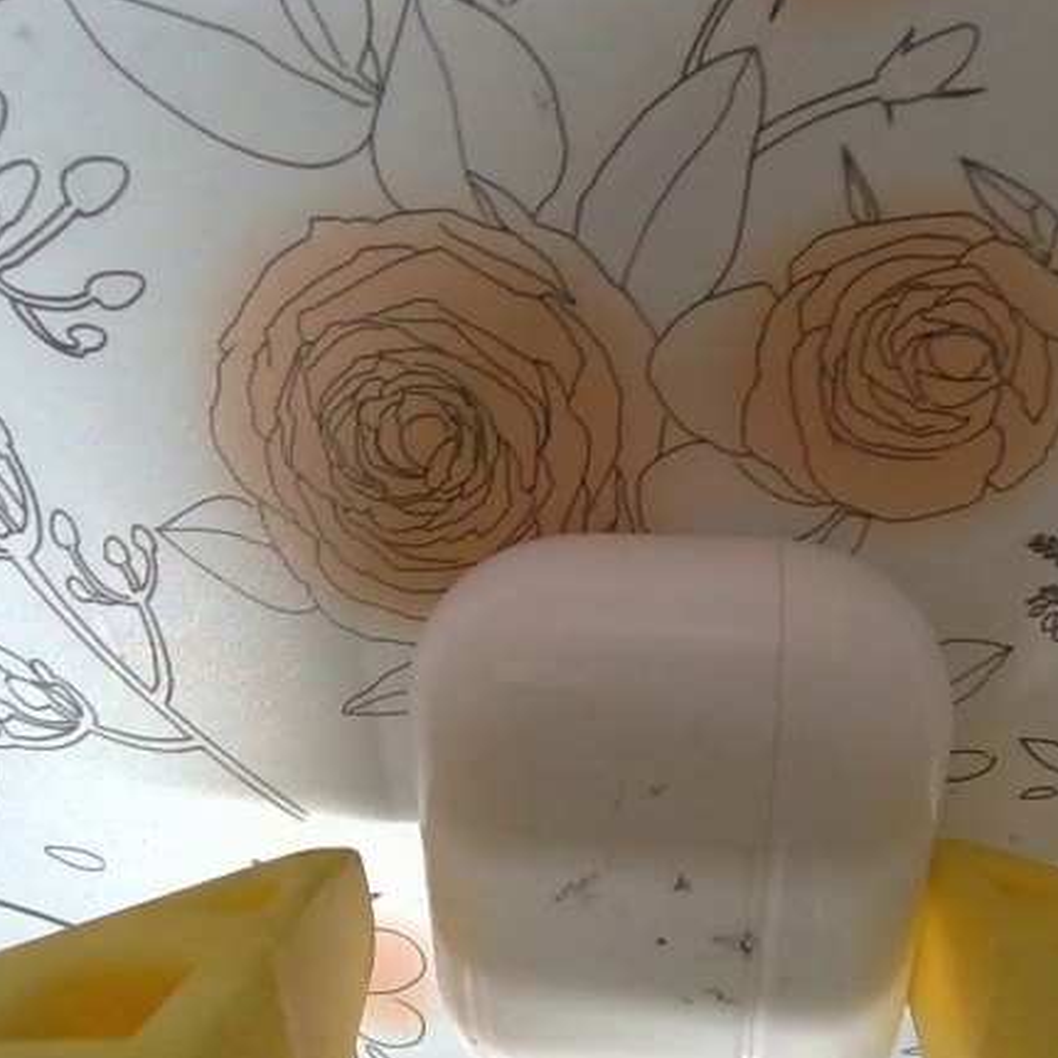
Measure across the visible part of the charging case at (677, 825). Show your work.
Physical size ~ 4.3 cm
Edges: (424, 825), (933, 825)
Size in the image = 933 - 424 = 509 px
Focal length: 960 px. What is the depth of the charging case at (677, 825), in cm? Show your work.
Distance from the camera = focal length * physical size / size in the image = 960 * 4.3 / 509 = 8.1 cm
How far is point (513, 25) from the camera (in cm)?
7.1
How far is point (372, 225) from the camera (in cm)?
7.7
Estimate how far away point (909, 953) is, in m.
0.09
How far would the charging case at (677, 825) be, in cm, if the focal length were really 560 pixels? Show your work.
Distance from the camera = focal length * physical size / size in the image = 560 * 4.3 / 509 = 4.7 cm
